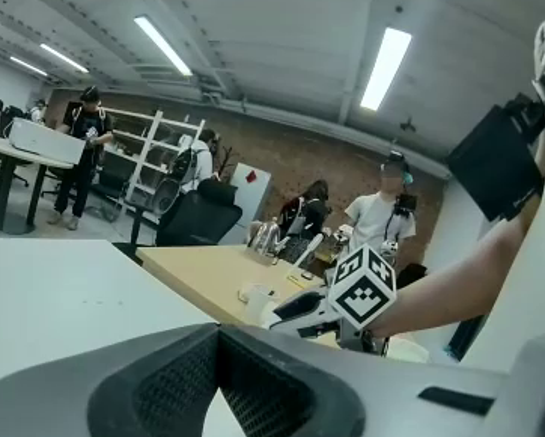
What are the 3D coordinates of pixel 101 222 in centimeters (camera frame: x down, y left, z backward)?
(6.0, 231.4, -253.9)

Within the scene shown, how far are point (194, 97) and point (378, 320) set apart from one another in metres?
4.556

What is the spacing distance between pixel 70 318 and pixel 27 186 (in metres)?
3.981

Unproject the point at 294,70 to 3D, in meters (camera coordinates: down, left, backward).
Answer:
(-1.970, -0.371, -2.791)

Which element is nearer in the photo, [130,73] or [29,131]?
[29,131]

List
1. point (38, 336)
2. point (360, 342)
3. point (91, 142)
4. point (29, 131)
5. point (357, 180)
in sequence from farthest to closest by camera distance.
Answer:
point (357, 180), point (91, 142), point (29, 131), point (360, 342), point (38, 336)

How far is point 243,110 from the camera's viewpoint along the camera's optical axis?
369.5 centimetres

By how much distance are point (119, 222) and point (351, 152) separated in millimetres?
3847

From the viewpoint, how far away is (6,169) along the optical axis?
1.016 metres

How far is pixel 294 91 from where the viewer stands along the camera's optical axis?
3.307m

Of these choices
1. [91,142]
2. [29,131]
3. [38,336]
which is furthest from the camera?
[91,142]

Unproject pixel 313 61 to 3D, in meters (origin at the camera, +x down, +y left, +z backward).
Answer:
(-1.889, -0.584, -2.503)

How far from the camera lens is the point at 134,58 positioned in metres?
3.192

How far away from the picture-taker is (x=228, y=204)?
1.632 metres

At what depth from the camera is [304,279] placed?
3.915ft

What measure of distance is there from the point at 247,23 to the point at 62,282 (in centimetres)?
294.4

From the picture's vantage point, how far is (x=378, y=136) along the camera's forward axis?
3728 millimetres

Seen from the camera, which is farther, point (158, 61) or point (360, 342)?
point (158, 61)

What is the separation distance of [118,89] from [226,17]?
143.70 inches

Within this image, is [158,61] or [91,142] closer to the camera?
[91,142]

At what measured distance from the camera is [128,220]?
3.205 m

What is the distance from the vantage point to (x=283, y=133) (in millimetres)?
3852

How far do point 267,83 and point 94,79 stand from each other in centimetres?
414.8
